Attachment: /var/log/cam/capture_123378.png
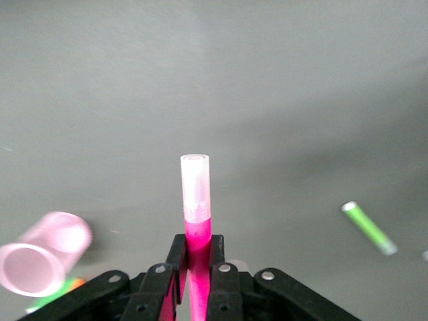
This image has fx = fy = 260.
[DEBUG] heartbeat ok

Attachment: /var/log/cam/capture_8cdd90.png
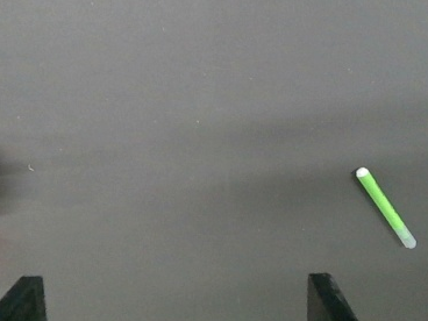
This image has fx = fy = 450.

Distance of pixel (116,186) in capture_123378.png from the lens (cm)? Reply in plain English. Roughly 42.7 cm.
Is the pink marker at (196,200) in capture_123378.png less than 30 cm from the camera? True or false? True.
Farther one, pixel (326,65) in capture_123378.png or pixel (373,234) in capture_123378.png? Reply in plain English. Probably pixel (373,234) in capture_123378.png.
